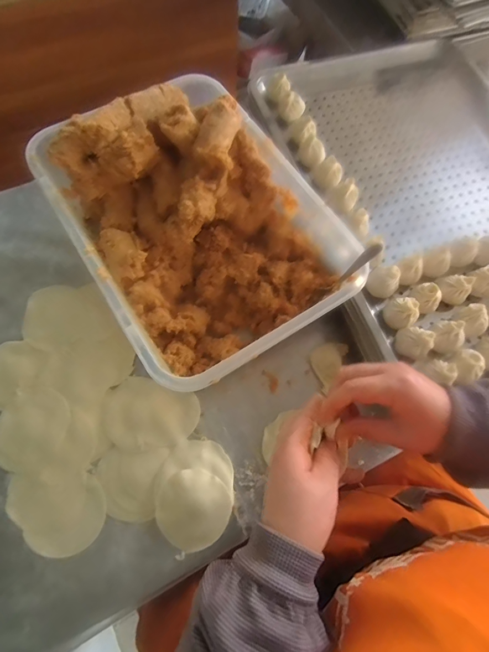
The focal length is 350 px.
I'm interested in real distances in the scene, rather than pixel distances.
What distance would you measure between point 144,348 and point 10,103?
2.723 ft

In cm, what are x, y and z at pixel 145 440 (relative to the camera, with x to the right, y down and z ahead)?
(-12.2, 14.1, 43.3)

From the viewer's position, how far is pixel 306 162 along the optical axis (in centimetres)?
52.2

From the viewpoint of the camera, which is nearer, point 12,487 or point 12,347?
point 12,487

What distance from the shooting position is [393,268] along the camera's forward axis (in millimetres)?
433

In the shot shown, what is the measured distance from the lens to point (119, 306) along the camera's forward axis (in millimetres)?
368

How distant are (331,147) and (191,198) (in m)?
0.27

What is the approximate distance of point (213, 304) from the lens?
48.5 centimetres

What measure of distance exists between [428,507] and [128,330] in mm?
371

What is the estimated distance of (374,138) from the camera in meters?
0.57

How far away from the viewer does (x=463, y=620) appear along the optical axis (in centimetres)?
17.9

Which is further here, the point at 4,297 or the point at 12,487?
the point at 4,297

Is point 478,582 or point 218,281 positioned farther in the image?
point 218,281

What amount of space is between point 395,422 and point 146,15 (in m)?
1.00

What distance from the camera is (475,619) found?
0.18 meters

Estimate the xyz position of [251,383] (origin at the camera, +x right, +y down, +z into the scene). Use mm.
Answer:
(9, 78, 474)

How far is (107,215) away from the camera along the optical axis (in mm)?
466

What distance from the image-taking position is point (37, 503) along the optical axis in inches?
15.86

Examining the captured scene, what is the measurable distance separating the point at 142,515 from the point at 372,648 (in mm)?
279

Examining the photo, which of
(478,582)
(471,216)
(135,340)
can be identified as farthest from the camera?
(471,216)

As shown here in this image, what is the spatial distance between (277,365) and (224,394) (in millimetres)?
83

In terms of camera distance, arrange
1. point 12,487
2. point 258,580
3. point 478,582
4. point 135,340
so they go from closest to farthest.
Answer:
1. point 478,582
2. point 258,580
3. point 135,340
4. point 12,487

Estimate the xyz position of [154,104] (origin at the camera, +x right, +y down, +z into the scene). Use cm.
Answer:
(-11.4, -28.0, 44.7)
